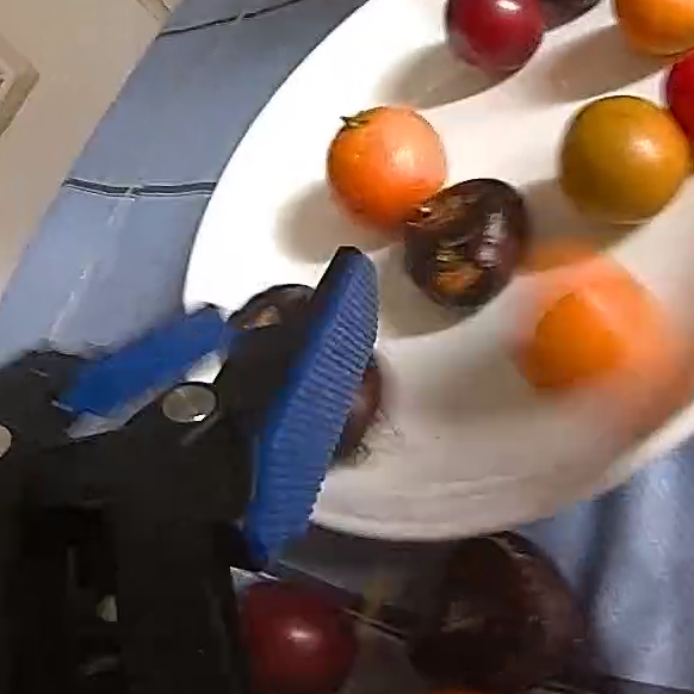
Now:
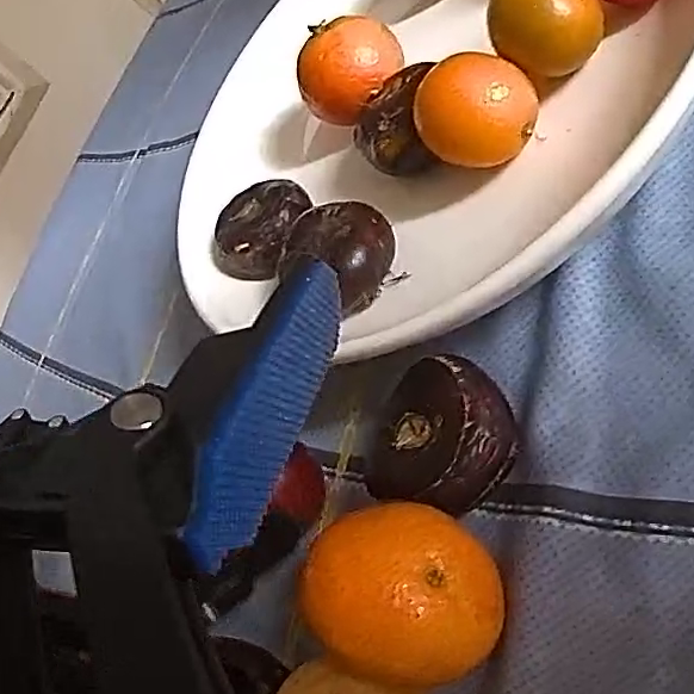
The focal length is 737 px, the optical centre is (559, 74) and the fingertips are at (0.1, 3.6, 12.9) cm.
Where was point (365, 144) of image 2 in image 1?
[412, 266]
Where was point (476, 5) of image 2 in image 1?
[532, 106]
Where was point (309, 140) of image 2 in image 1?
[333, 230]
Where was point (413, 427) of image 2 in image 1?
[465, 611]
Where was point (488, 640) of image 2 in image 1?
out of view
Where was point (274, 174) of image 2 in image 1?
[295, 273]
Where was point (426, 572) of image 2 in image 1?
out of view
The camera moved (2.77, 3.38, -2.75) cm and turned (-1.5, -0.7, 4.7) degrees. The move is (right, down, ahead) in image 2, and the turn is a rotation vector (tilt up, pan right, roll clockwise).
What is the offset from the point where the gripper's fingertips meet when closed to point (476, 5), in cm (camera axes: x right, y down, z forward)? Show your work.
Match in image 1: (532, 106)
Lens distortion: small
Without the rotation = (532, 106) rotated by (1.5, 0.7, -4.7) degrees = (543, 88)
Disparity in y = 88 - 5 = 83 px
Pixels from centre = 88 - 74 = 14 px
Depth = (focal length * move down - pixels from centre * move ahead) / disparity = (737 * 3.38 - 14 * (-2.75)) / 83 = (2491.06 - (-38.5)) / 83 = 2529.56 / 83 = 30.5 cm
Right of the camera = (x - centre x) * depth / focal length = (476 - 559) * 30.5 / 737 = -3.4 cm
Down from the camera = (y - centre y) * depth / focal length = (5 - 74) * 30.5 / 737 = -2.9 cm
Offset = (right, down, depth) - fingertips = (-3.4, -2.9, 30.5) - (0.1, 3.6, 12.9) = (-3.5, -6.5, 17.6) cm
Between the fingers? no
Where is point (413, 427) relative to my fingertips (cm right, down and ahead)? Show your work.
Match in image 1: (465, 611)
Lens distortion: too large to triangulate
Estimated depth: about 17.2 cm
Right of the camera: about -3.8 cm
Down from the camera: about 9.1 cm
Offset = (right, down, depth) - fingertips = (-3.8, 9.1, 17.2) - (0.1, 3.6, 12.9) = (-3.9, 5.5, 4.3) cm
Between the fingers? no
